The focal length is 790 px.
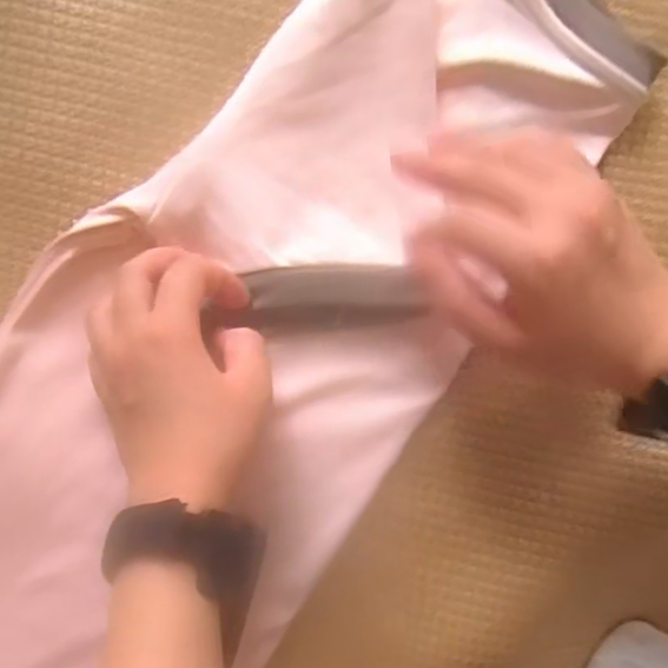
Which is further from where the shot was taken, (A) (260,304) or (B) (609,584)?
(B) (609,584)

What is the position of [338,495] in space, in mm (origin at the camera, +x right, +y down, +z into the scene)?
(2, 84, 395)

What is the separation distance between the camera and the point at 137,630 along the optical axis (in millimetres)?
278

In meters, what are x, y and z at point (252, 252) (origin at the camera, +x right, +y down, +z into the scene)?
(-0.040, -0.036, 0.386)

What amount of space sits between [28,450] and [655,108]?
0.36 metres

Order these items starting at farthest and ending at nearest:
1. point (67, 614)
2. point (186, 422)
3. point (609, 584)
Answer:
1. point (609, 584)
2. point (67, 614)
3. point (186, 422)

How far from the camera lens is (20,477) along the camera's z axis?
1.216ft

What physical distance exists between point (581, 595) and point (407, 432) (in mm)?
136

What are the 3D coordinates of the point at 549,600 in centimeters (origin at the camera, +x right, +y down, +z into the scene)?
(11.7, 14.5, 41.6)

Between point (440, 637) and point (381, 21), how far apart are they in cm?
30.3

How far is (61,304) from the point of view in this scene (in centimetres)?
38.0

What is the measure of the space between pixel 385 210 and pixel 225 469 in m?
0.16

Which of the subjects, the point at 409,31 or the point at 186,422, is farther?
the point at 409,31

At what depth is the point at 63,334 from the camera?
38.0cm

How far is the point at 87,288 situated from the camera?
0.38m

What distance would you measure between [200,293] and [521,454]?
18.5cm

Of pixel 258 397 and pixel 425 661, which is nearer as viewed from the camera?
pixel 258 397

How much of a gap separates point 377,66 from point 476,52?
5.2 centimetres

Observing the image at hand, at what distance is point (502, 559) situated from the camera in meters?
0.41

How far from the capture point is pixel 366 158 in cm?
40.1

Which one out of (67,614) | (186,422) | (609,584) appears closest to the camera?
(186,422)

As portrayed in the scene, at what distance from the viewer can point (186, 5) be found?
40.7 centimetres

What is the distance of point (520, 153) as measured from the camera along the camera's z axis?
34.2 centimetres
